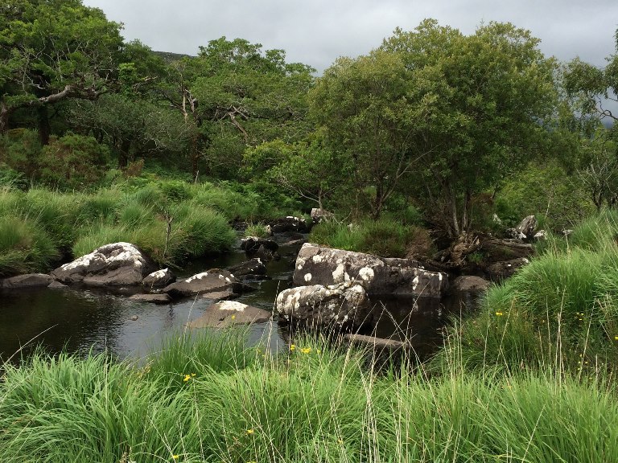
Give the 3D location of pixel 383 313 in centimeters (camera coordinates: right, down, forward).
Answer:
(173, 192, 1167)

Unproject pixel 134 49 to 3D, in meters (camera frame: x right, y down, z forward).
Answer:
(-11.97, -12.53, 34.44)

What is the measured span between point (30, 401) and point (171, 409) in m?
1.22

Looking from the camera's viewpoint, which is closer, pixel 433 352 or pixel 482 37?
pixel 433 352

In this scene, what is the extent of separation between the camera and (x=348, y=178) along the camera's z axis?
17.8 metres

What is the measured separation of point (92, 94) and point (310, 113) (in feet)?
55.8

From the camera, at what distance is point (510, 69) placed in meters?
15.7

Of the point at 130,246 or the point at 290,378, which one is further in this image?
the point at 130,246

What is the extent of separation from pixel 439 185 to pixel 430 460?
52.6ft

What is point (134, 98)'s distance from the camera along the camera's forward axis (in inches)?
1326

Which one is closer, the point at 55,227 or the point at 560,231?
the point at 55,227

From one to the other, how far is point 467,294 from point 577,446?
10717 millimetres

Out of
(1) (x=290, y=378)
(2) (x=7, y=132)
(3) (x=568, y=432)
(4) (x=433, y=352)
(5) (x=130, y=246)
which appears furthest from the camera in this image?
(2) (x=7, y=132)

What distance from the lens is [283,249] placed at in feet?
64.3

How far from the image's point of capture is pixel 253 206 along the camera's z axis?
25766mm

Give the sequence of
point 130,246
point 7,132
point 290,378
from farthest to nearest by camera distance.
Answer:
1. point 7,132
2. point 130,246
3. point 290,378

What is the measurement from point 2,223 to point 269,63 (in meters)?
34.8

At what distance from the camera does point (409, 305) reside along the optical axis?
12.5 m

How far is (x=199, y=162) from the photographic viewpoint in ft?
118

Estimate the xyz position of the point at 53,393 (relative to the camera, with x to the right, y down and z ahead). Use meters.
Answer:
(-1.99, 1.26, 3.90)

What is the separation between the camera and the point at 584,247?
35.4 feet

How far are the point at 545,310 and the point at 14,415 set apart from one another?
6.33 meters

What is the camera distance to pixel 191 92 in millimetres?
35531
